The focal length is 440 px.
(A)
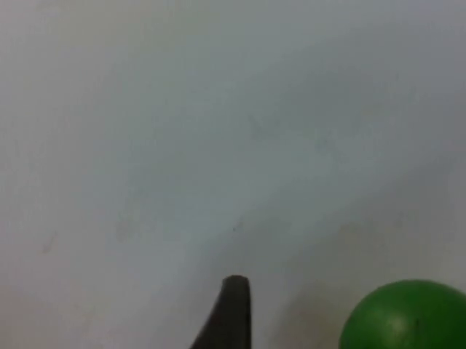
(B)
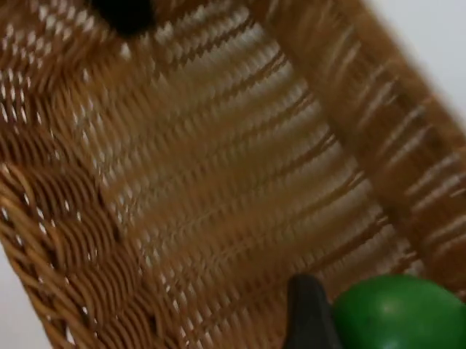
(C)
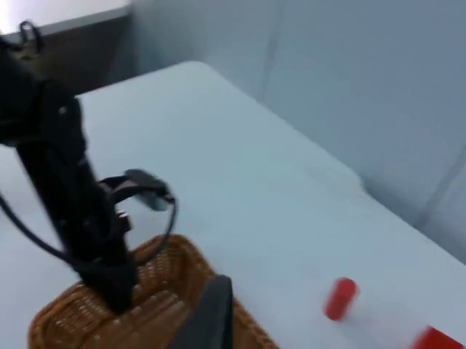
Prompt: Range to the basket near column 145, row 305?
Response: Approx. 55.5 cm

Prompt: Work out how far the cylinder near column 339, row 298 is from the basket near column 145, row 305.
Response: Approx. 24.4 cm

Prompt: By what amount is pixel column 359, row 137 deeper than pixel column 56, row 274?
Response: Approx. 18.8 cm

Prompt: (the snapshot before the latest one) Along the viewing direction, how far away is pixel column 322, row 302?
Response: Approx. 10.0 cm

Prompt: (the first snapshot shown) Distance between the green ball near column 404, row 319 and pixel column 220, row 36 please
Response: Approx. 12.5 cm

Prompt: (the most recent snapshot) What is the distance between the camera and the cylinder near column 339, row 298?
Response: Approx. 56.5 cm

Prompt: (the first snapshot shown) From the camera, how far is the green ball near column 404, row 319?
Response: Approx. 10.9 cm

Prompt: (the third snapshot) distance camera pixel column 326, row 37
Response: Approx. 75.5 cm

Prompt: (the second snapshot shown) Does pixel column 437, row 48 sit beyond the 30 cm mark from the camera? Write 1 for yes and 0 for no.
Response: 1

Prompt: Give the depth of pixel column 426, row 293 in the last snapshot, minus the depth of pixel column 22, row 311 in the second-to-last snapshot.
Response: 34.8 cm

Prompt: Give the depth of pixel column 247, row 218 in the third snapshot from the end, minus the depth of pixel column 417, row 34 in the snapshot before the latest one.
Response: -22.9 cm

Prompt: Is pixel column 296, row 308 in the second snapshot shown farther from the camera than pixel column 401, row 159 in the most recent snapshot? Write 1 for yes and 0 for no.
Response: 0

